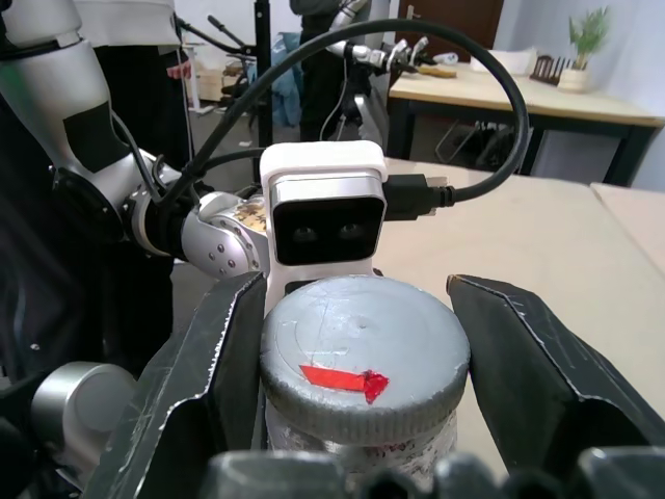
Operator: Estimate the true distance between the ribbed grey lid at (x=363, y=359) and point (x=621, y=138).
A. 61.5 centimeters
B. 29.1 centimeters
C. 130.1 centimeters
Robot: C.
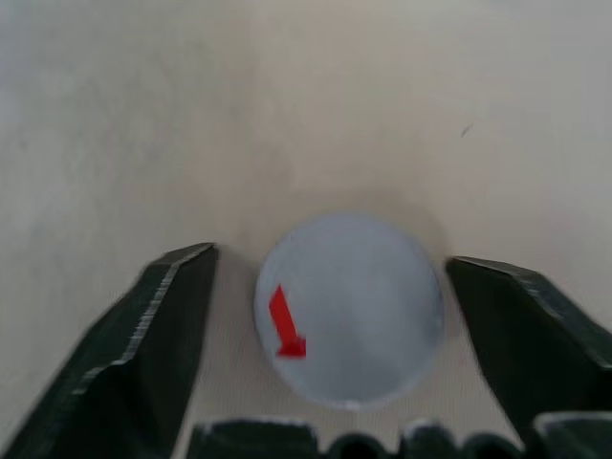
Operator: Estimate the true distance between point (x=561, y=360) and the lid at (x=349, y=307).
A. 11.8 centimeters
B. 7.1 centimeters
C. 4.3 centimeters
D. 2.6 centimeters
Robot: C.
